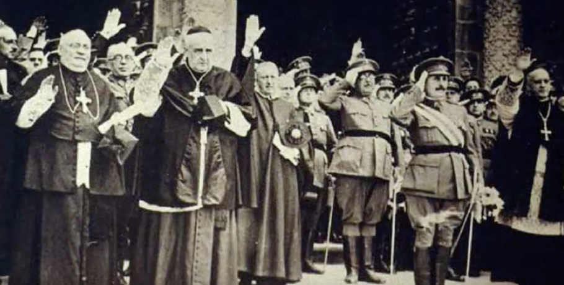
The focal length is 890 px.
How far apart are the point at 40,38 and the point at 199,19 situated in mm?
1472

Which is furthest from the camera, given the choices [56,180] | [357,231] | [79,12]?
[79,12]

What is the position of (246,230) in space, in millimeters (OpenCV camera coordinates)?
(-287, 703, 7164)

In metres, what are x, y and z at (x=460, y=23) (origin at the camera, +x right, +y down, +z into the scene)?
(2.25, -1.49, 11.22)

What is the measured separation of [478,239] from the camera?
338 inches

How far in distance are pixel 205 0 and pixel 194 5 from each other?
0.11 metres

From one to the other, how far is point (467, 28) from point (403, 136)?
3.16 meters

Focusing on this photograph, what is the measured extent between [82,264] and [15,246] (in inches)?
19.6

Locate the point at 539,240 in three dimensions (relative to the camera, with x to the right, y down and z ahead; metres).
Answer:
(2.10, 0.80, 7.26)

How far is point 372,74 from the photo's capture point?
313 inches

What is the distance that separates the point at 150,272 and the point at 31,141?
1259 mm

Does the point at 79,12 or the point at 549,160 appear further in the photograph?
the point at 79,12

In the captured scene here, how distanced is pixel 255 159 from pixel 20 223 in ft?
6.24

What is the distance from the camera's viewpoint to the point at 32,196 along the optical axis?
20.6 feet

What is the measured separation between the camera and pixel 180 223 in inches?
250

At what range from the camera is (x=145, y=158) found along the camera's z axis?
653 cm

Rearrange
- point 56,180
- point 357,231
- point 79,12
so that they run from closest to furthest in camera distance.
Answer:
point 56,180, point 357,231, point 79,12

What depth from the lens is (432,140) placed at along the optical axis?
7184mm

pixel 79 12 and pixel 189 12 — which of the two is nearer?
pixel 189 12

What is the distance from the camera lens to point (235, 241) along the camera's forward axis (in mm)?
6594

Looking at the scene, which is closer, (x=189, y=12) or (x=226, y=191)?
(x=226, y=191)

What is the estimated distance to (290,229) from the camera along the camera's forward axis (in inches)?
287

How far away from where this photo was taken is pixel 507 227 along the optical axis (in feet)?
24.4
